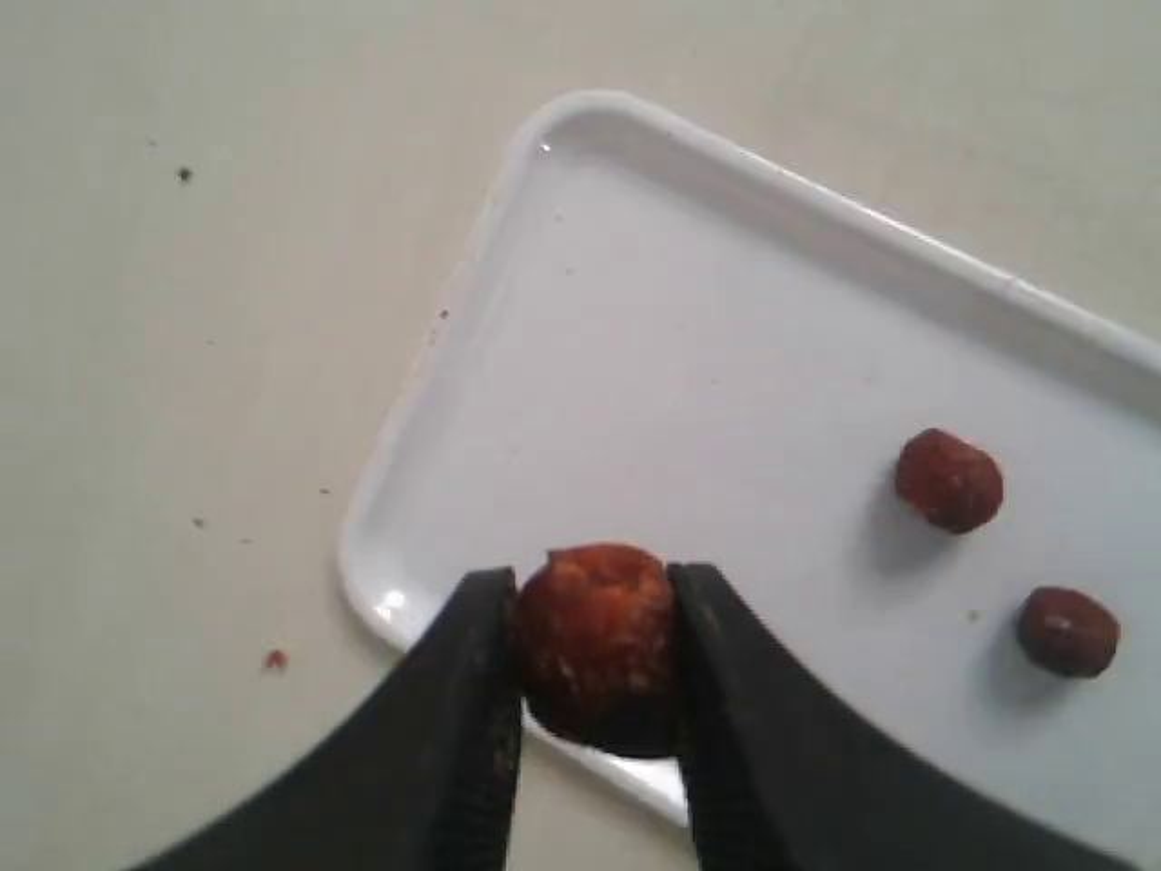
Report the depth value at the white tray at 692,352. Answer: 27.2 centimetres from the camera.
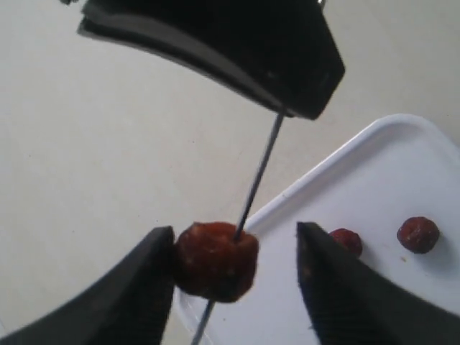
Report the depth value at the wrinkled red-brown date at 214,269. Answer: 10.8 centimetres from the camera.
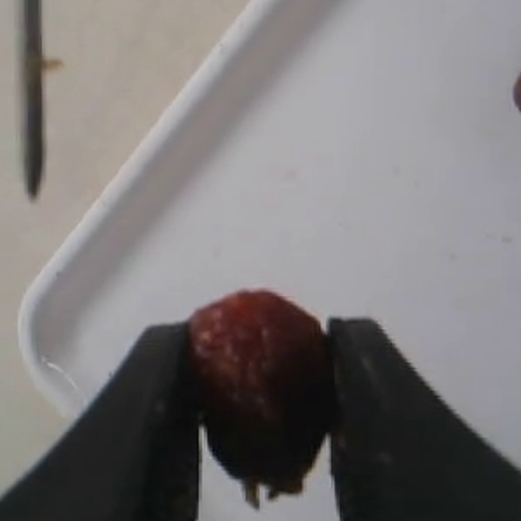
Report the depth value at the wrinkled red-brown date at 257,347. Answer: 10.7 centimetres from the camera.
